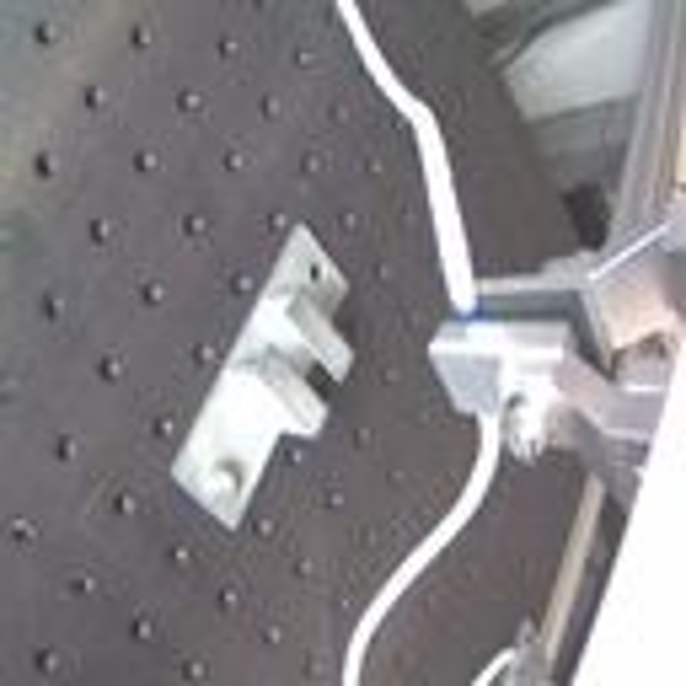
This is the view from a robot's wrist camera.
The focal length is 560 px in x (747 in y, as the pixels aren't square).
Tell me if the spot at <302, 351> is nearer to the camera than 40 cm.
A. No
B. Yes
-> B. Yes
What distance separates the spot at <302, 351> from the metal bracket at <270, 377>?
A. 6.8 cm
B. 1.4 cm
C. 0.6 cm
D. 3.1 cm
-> D. 3.1 cm
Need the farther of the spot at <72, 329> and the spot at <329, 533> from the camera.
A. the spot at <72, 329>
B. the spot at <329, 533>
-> B. the spot at <329, 533>
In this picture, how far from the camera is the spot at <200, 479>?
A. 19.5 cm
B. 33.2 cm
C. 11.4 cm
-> A. 19.5 cm
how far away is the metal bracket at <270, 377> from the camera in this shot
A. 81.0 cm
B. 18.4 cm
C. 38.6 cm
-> B. 18.4 cm
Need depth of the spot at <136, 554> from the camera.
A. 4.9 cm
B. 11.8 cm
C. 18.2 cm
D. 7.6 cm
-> C. 18.2 cm
